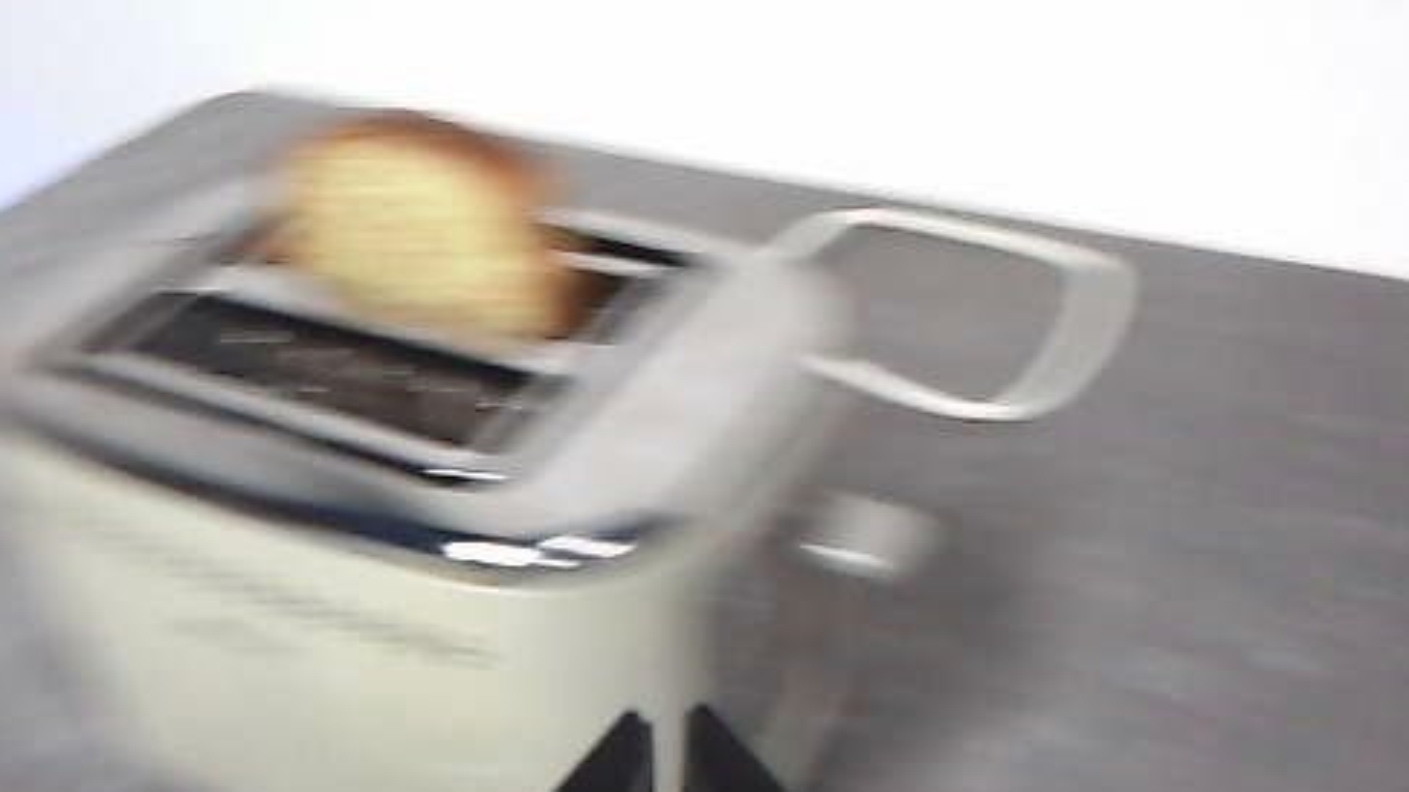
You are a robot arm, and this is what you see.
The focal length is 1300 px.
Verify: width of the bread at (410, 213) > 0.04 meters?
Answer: yep
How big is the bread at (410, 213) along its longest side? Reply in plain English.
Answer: I'd put the bread at (410, 213) at 0.090 meters.
